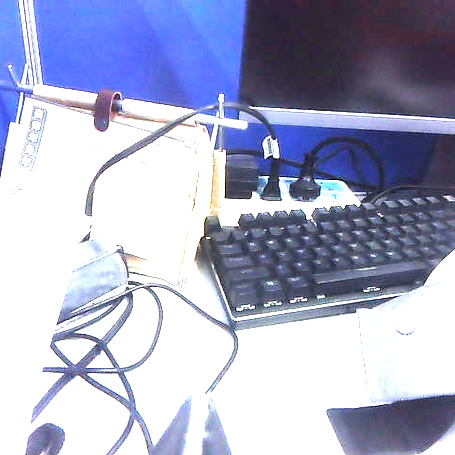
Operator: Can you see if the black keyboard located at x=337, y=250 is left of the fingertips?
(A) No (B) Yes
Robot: (A) No
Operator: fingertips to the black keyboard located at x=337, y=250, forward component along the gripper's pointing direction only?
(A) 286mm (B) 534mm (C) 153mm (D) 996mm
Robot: (A) 286mm
